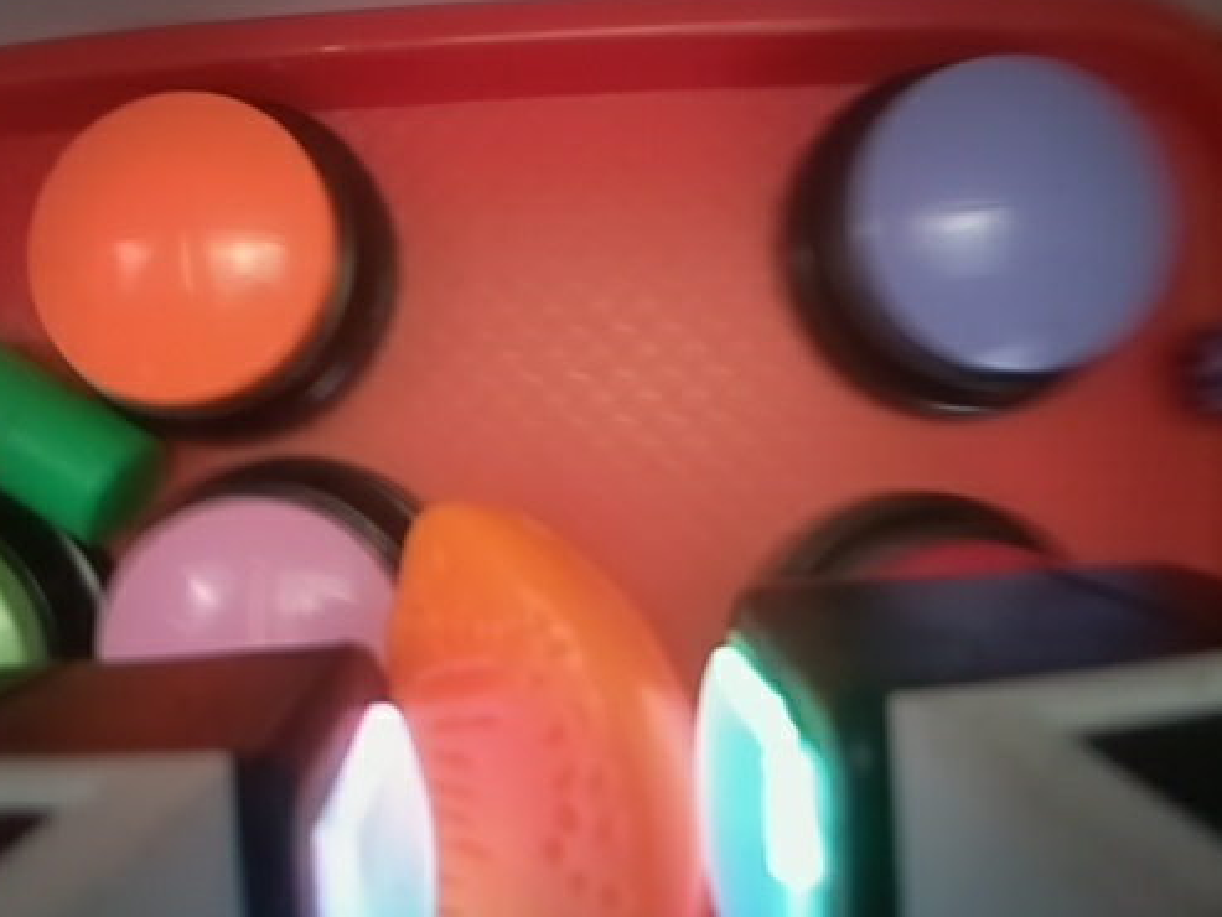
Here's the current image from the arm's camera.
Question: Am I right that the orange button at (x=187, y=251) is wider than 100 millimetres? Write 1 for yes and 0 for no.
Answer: 0

